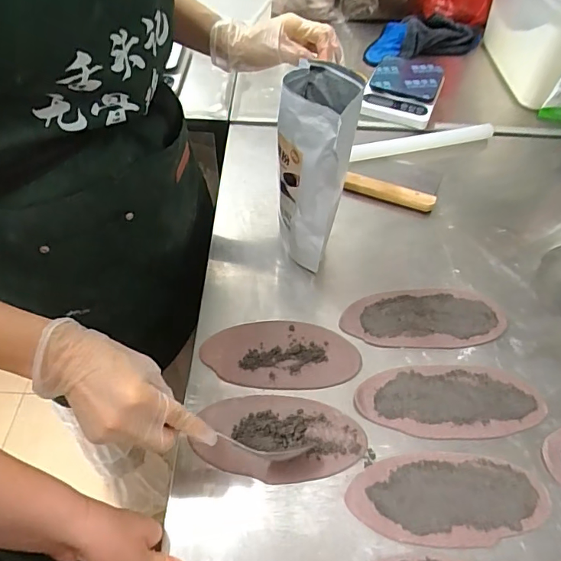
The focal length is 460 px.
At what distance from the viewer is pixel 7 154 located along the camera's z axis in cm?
43.9

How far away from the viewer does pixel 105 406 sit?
0.371 m

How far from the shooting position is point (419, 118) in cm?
80.2

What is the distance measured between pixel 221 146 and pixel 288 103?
0.391 m

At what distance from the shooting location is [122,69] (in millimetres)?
419

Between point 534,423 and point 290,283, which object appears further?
point 290,283

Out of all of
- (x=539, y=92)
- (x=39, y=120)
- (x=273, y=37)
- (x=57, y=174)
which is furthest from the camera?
(x=539, y=92)

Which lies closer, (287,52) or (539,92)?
(287,52)

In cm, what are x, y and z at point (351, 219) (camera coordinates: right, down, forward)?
(10.7, -9.2, 69.6)

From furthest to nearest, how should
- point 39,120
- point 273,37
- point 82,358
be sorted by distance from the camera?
1. point 273,37
2. point 39,120
3. point 82,358

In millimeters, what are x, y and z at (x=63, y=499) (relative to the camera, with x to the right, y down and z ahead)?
(-174, 176, 367)

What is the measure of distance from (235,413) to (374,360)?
0.585 ft

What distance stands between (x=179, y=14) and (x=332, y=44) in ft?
0.605

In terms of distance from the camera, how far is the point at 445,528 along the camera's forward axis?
0.449m

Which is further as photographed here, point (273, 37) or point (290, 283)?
point (290, 283)

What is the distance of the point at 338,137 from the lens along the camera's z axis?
0.465 m

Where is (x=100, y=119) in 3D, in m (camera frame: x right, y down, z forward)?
(-0.181, -0.162, 0.461)

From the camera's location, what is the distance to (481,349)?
0.565 m

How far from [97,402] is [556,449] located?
1.545ft

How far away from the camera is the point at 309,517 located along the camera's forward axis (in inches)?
18.00

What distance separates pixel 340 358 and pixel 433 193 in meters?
0.323

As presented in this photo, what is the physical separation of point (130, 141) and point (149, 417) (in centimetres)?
30.1

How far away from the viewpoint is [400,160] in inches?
30.37
